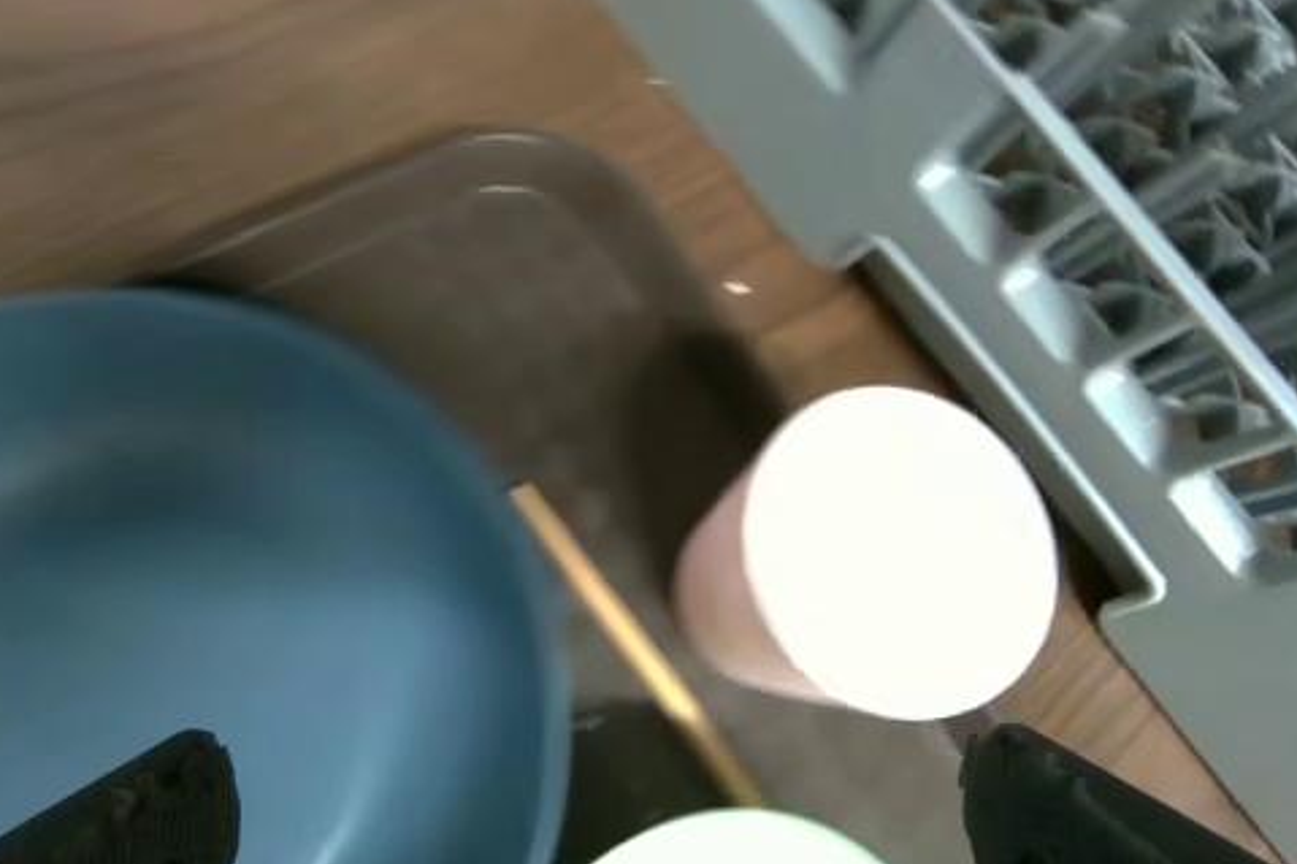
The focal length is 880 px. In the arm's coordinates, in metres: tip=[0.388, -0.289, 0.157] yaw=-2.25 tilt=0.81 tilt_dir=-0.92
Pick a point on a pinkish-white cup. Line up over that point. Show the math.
Pinkish-white cup: pixel (886, 556)
Where the gripper would land: (454, 763)
Gap right in the picture ≈ 0.088 m
Gap up in the picture ≈ 0.045 m
Picture right, in the arm's axes = (cos(yaw), sin(yaw)) = (cos(-2.25), sin(-2.25)) = (-0.628, -0.778)
Picture up, in the arm's axes = (-sin(yaw), cos(yaw)) = (0.778, -0.628)
Move = gap right * picture right + gap up * picture up = 0.088 * (-0.628, -0.778) + 0.045 * (0.778, -0.628) = (-0.020, -0.097) m
New position = tip + move = (0.388, -0.289) + (-0.020, -0.097) = (0.368, -0.386) m
Distance to move = sqrt((-0.020)^2 + (-0.097)^2) = 0.099 m
Lined up before the move (within 0.02 m)? 0.099 >= 0.02, so no
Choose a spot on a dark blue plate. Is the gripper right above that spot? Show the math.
Dark blue plate: pixel (77, 572)
Where the gripper would land: (454, 763)
Gap right in the picture ≈ -0.100 m
Gap up in the picture ≈ 0.046 m
Picture right, in the arm's axes = (cos(yaw), sin(yaw)) = (cos(-2.25), sin(-2.25)) = (-0.628, -0.778)
Picture up, in the arm's axes = (-sin(yaw), cos(yaw)) = (0.778, -0.628)
Move = gap right * picture right + gap up * picture up = -0.100 * (-0.628, -0.778) + 0.046 * (0.778, -0.628) = (0.099, 0.049) m
New position = tip + move = (0.388, -0.289) + (0.099, 0.049) = (0.487, -0.240) m
Distance to move = sqrt(0.099^2 + 0.049^2) = 0.110 m
Lined up (within 0.02 m)? 0.110 >= 0.02, so no
